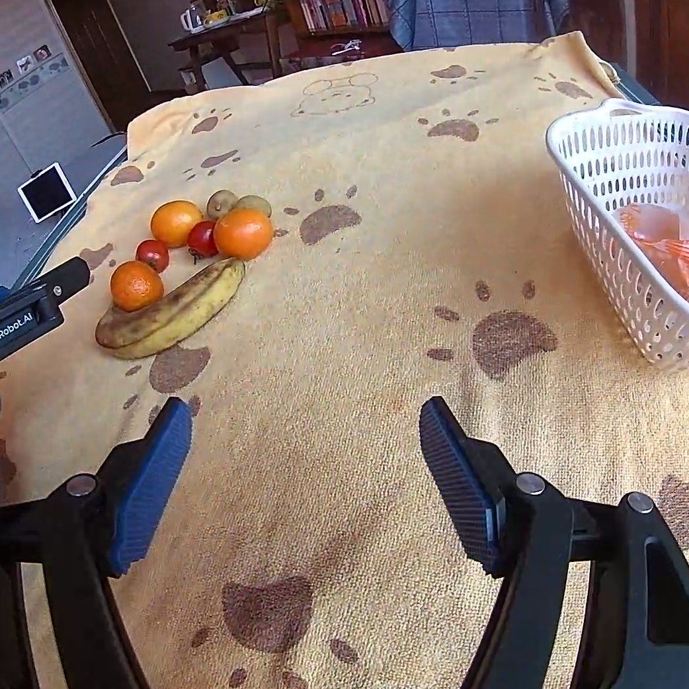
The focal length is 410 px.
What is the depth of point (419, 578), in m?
0.13
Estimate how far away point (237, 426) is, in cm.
20.3
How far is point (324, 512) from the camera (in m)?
0.16
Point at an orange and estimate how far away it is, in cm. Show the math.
Location: (241, 232)
Edges: (215, 225), (271, 240)
Size in the image = sqrt((271 - 215)**2 + (240 - 225)**2) = 58 px
Actual size ~ 4.0 cm
Depth = focal length * actual size / size in the image = 410 * 4.0 / 58 = 28.3 cm
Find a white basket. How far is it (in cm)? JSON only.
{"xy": [620, 152], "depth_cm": 18.2}
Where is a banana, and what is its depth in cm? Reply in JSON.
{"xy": [139, 334], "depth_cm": 23.9}
